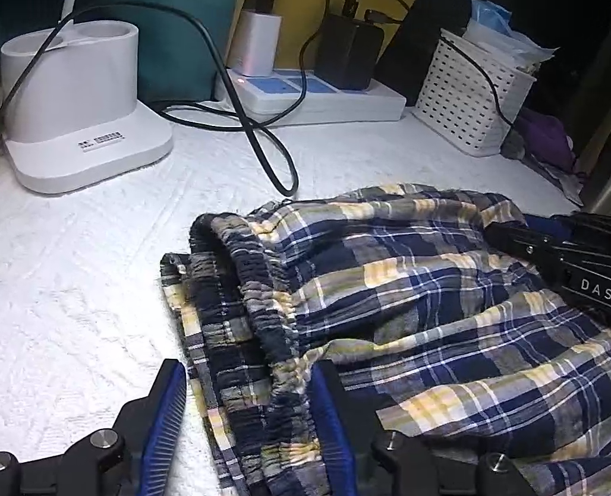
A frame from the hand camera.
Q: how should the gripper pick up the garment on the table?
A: pinch it gently by the gathered edge and lift slowly so it doesn't snag or drag.
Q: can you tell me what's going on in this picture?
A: a gripper with blue-lined fingers is reaching for a crumpled plaid garment on a white table, with another gripper arm at the right and a power strip, cables and a white basket in the back.
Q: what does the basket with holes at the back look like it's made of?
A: it looks like it's made of plastic.
Q: The point at (13, 349) is less than 2 inches from camera, true? Write 1 for yes and 0 for no.
A: 0
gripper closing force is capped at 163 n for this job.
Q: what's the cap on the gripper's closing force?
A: it's capped at 163 n.
